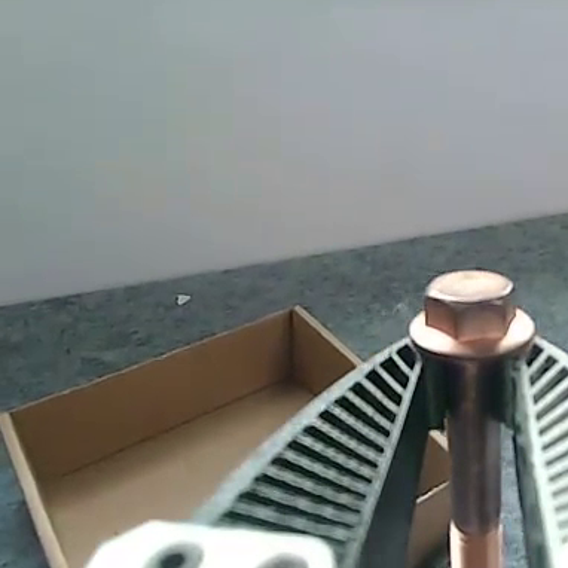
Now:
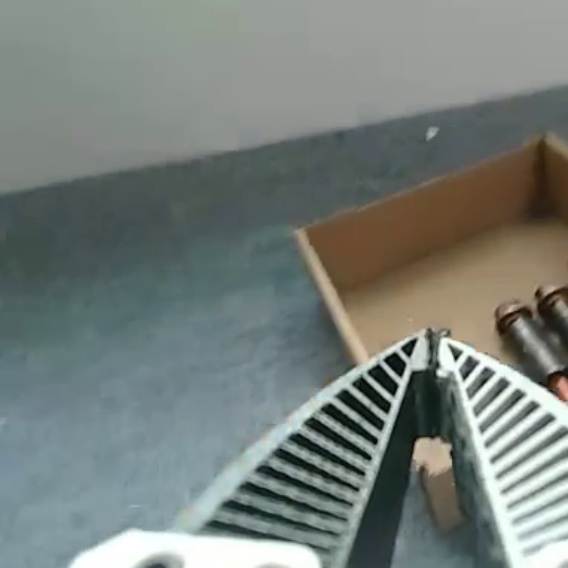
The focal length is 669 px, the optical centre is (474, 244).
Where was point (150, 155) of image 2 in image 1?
out of view
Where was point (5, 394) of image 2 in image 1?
out of view
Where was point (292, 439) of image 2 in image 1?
on the gripper
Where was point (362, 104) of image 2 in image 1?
[103, 269]
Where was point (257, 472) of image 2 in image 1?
on the gripper
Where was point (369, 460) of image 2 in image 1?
on the gripper
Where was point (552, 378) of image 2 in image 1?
hidden
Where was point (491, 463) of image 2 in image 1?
on the gripper
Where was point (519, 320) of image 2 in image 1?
hidden
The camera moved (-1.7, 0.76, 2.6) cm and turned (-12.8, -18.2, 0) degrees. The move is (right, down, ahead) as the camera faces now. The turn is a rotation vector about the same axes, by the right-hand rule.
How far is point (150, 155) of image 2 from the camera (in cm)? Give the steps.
In image 1: out of view, so can't triangulate
Estimated depth ~ 48.0 cm
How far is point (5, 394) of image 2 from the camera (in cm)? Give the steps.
In image 1: out of view, so can't triangulate
Estimated depth ~ 34.1 cm
